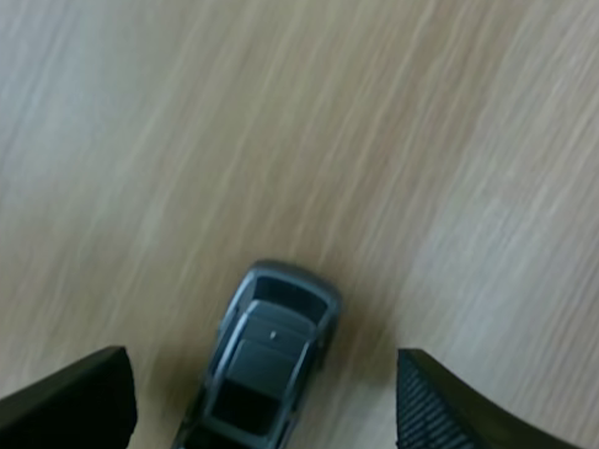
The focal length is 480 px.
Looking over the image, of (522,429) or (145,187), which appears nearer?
(522,429)

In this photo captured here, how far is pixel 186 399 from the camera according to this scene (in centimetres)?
12.9

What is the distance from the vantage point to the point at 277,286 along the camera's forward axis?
0.374 feet

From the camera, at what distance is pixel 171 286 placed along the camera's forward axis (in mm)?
127

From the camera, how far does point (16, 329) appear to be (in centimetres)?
12.7

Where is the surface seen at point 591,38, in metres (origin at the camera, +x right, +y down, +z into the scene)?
(0.078, -0.050, 0.124)

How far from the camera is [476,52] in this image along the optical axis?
0.124 meters

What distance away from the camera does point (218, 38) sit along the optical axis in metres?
0.122

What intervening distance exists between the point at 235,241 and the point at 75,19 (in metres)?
0.068

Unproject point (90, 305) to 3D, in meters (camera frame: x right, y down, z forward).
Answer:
(-0.055, 0.021, 0.127)

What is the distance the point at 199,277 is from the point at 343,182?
45 millimetres

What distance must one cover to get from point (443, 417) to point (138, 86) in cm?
10.4

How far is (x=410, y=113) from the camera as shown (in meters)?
0.125

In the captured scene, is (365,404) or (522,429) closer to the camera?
(522,429)

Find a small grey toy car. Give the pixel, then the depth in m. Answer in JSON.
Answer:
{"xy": [251, 394], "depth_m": 0.110}

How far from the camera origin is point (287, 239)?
12.6 centimetres

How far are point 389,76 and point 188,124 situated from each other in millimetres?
53
